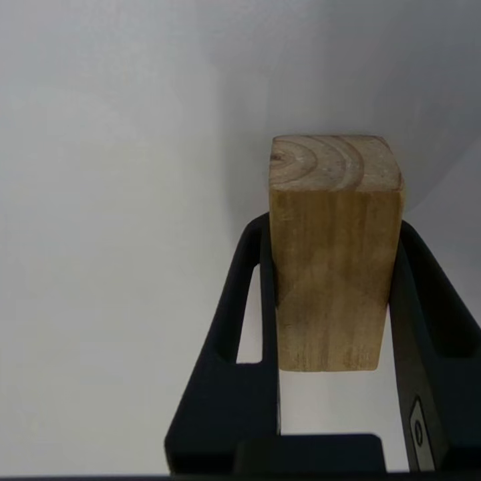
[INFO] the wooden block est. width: 2.9 cm
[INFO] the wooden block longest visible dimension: 6.5 cm
